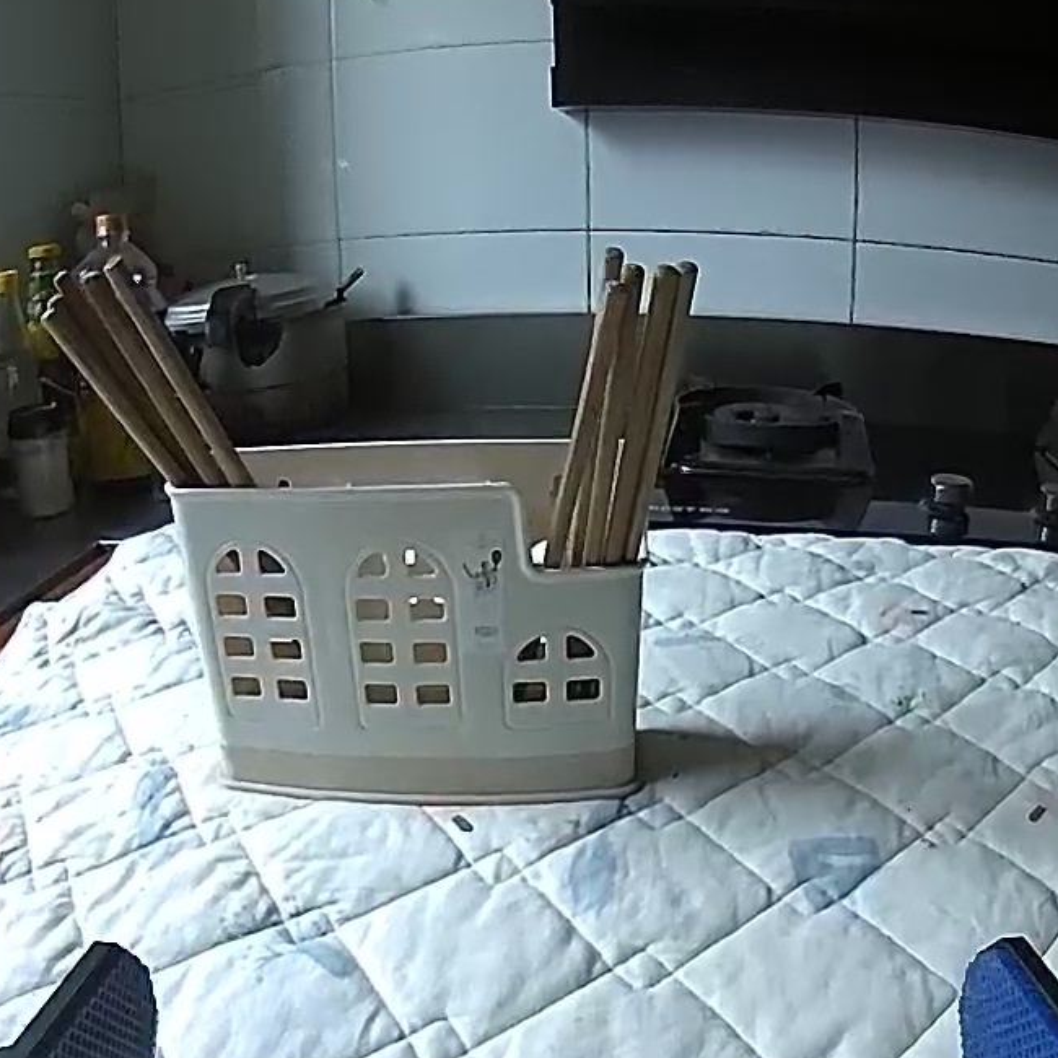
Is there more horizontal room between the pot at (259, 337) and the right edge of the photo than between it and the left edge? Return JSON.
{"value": "yes"}
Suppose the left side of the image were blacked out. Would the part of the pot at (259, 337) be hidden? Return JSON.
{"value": "yes"}
